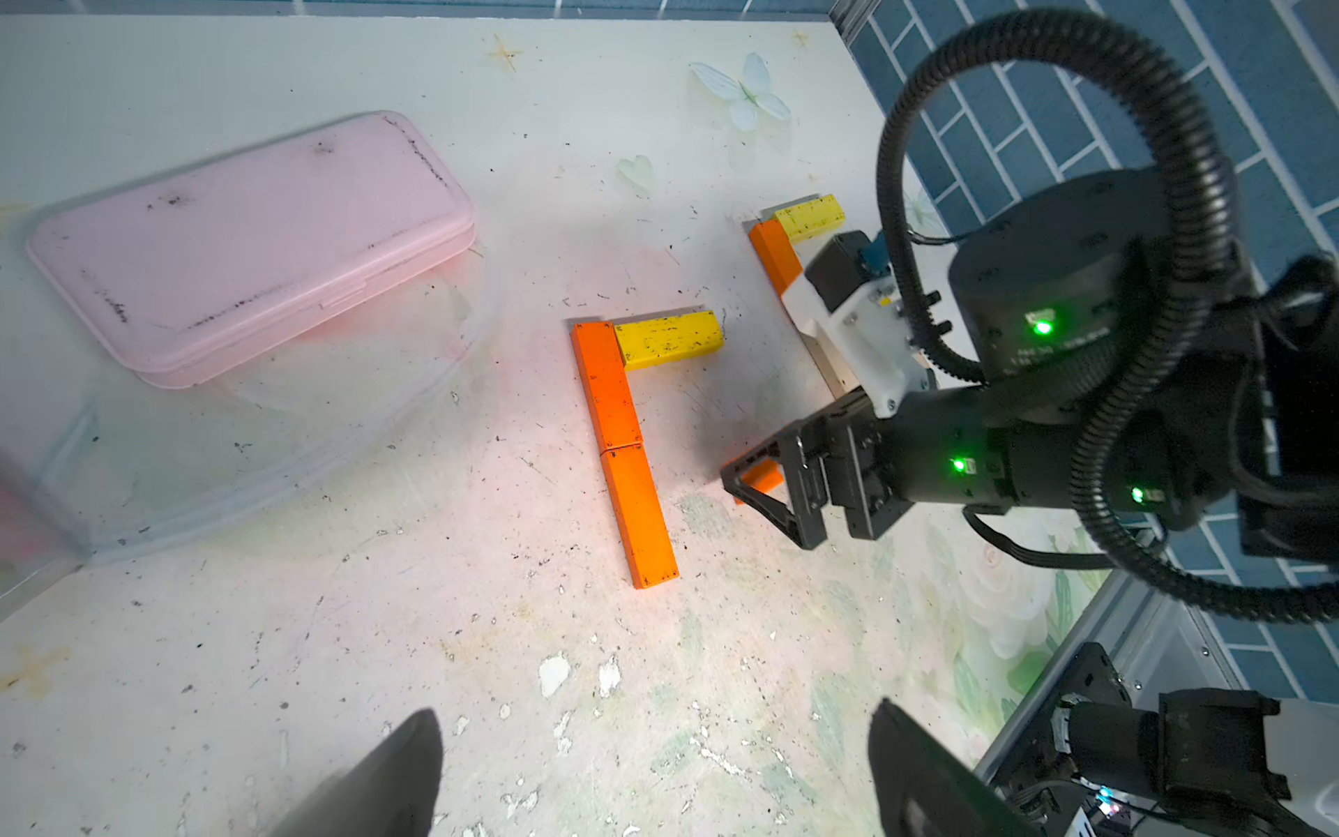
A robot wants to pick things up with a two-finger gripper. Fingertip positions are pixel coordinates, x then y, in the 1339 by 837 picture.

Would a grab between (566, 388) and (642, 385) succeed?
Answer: Yes

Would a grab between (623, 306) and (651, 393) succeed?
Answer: Yes

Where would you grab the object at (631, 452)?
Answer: [[586, 458], [651, 443]]

